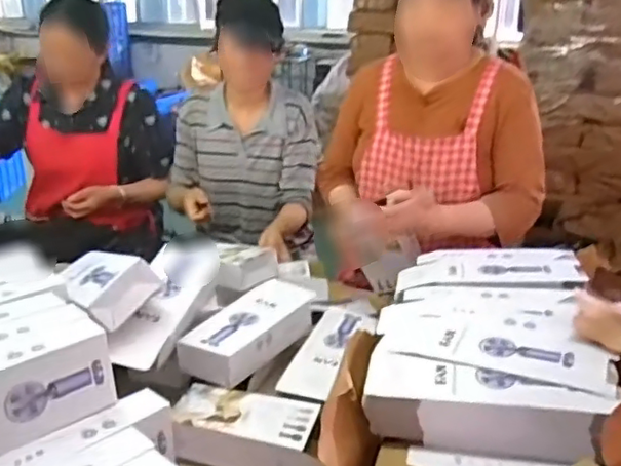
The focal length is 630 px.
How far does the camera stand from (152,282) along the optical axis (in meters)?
0.866

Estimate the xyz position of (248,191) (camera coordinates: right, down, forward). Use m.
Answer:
(-0.146, -0.099, 1.487)

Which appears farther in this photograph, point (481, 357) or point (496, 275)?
point (496, 275)

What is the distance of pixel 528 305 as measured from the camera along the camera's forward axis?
0.869 metres

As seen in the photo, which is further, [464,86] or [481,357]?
[464,86]

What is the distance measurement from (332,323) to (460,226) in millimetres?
306

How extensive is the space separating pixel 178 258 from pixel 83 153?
766 mm

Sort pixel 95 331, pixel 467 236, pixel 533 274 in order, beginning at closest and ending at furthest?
pixel 95 331, pixel 533 274, pixel 467 236

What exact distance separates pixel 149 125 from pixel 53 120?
242mm

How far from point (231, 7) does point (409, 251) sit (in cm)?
69.1

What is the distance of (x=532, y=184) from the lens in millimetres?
1160

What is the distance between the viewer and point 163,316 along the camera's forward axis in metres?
0.890

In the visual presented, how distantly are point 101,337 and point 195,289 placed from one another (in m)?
0.230

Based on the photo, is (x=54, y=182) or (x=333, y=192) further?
(x=54, y=182)

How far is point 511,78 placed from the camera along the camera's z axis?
1172 millimetres

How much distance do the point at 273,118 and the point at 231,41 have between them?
7.73 inches

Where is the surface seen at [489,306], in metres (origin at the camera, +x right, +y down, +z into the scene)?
(0.249, 0.102, 0.874)

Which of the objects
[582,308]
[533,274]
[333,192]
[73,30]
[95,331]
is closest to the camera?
[95,331]

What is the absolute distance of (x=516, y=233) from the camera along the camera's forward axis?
1179 mm

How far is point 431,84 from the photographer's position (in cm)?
118.4

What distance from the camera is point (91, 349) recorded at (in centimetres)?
73.3

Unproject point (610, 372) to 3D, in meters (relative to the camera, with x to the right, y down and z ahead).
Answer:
(0.349, 0.162, 0.731)

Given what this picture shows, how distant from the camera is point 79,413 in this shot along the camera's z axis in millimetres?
727
